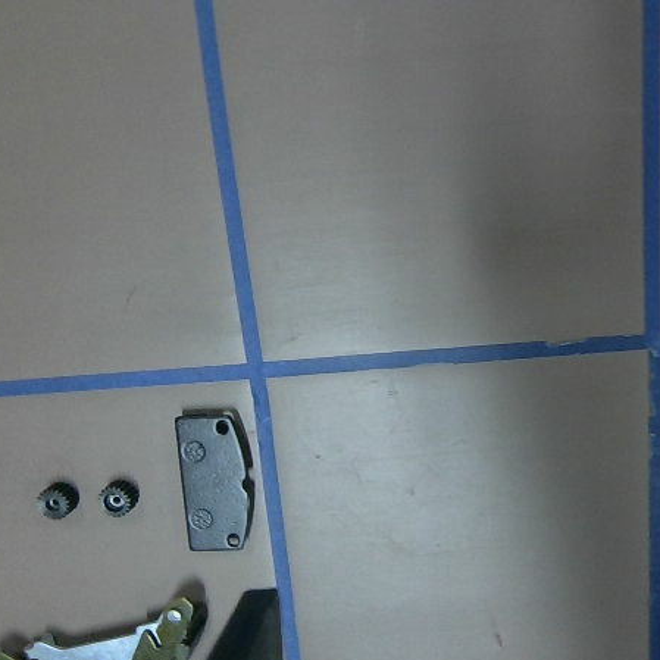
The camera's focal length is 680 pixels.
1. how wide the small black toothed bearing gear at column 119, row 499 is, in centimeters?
2.4 centimeters
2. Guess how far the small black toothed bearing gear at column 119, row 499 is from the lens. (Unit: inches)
17.0 inches
